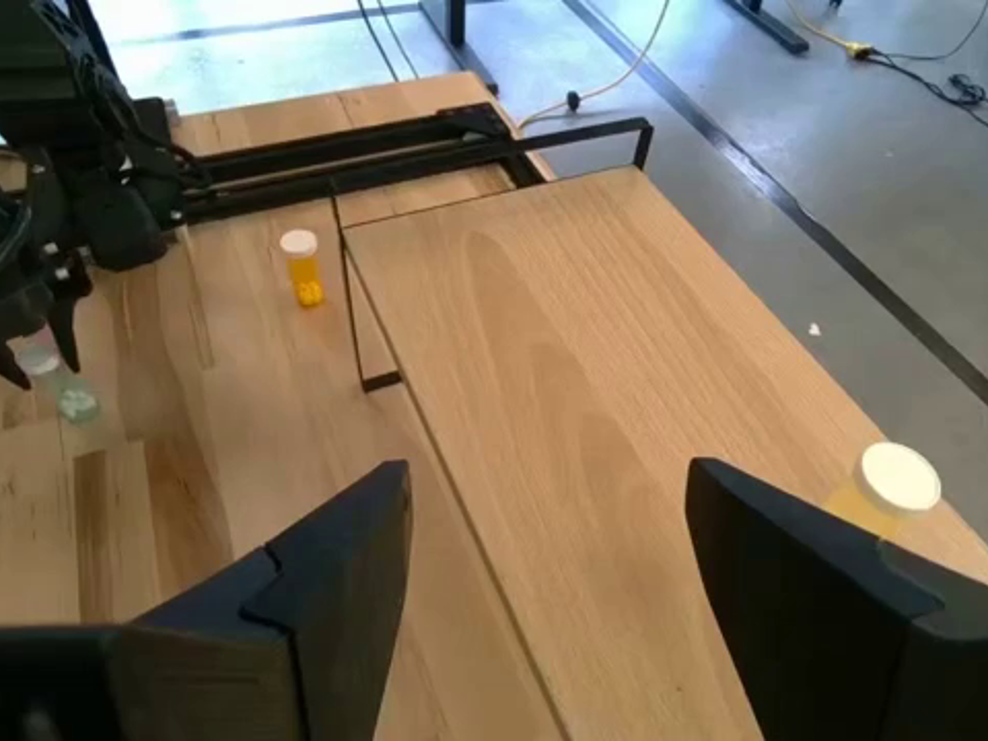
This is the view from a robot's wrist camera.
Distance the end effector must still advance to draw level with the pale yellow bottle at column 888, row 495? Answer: 97 millimeters.
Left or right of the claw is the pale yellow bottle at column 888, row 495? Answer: Right.
